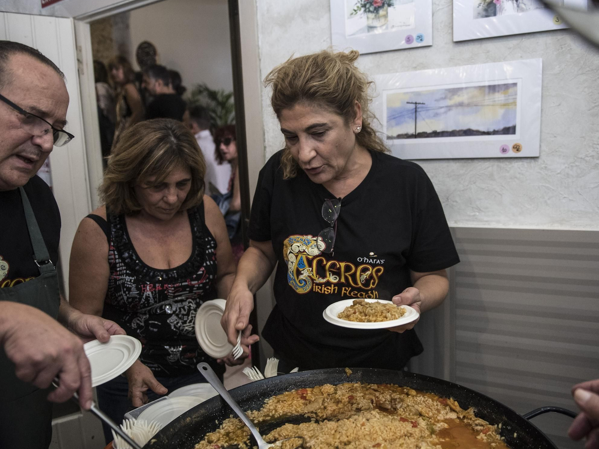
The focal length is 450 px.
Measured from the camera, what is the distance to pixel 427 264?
5.76ft

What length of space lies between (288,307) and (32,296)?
0.94 m

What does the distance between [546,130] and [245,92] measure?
5.12ft

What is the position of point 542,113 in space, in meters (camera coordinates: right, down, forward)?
(1.00, -0.46, 1.84)

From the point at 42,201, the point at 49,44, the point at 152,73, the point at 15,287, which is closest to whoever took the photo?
the point at 15,287

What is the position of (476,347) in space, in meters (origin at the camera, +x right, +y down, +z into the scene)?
(0.83, 0.58, 2.09)

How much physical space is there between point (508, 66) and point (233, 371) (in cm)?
346

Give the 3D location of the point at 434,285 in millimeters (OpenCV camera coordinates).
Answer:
(530, 238, 1756)

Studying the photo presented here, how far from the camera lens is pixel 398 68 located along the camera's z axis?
2106 millimetres

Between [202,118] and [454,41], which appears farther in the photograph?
[202,118]

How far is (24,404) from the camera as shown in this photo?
172 centimetres

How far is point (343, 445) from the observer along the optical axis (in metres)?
1.34

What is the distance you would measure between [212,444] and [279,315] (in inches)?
27.7

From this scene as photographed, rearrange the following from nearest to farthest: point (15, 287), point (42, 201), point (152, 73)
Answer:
point (15, 287) → point (42, 201) → point (152, 73)

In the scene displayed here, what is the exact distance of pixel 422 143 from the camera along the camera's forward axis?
209 centimetres

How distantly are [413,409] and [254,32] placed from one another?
203cm

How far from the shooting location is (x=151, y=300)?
2005mm

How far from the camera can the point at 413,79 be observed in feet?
6.77

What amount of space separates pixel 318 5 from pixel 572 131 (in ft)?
4.37

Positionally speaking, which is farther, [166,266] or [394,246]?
[166,266]

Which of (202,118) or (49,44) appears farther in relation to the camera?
(202,118)

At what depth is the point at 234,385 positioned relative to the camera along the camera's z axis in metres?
3.88

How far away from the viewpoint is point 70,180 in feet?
10.8
